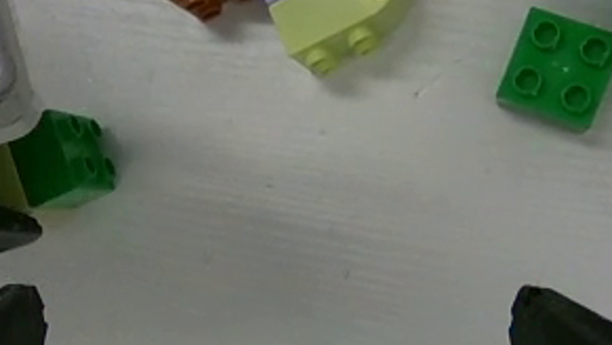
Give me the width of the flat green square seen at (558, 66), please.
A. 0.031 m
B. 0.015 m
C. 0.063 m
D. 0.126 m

A.

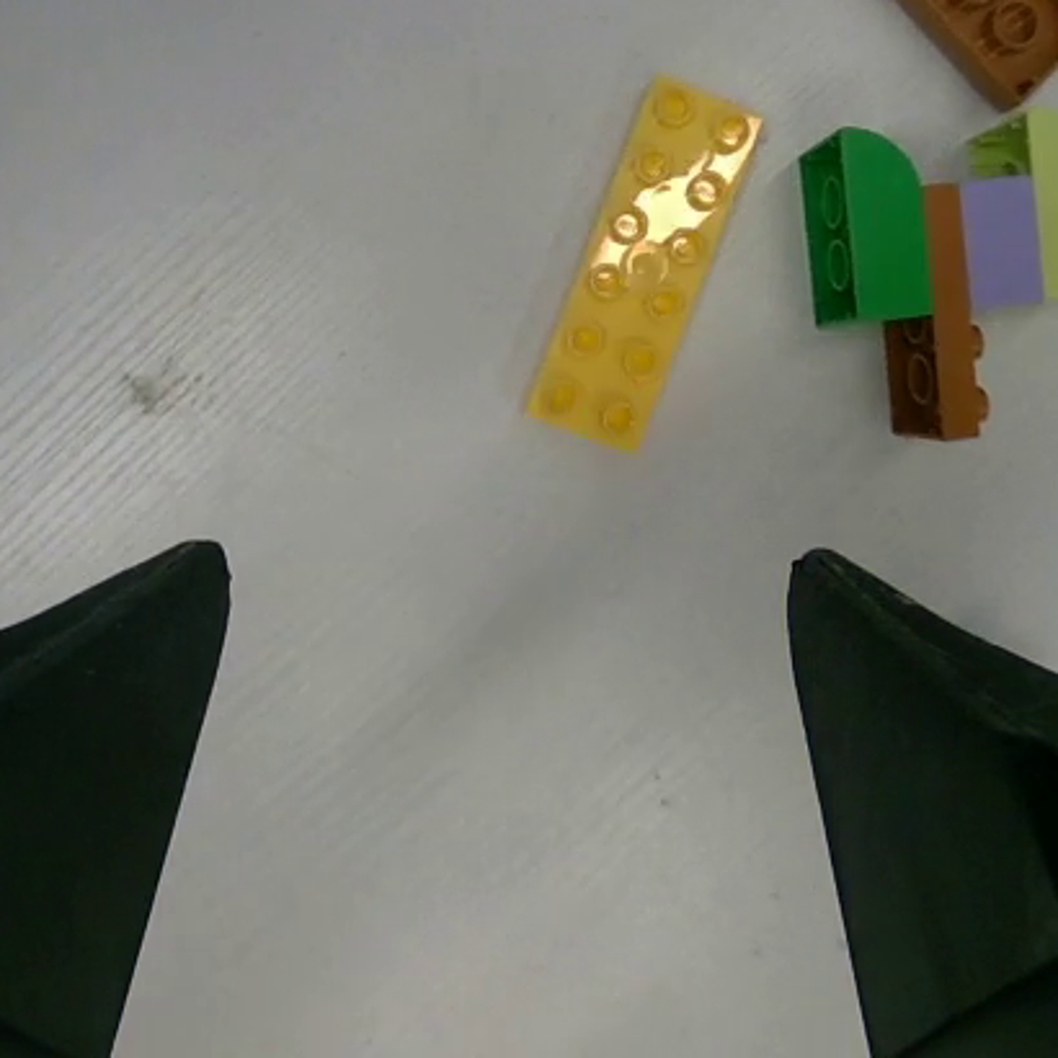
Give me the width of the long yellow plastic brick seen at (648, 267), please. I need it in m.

0.031 m

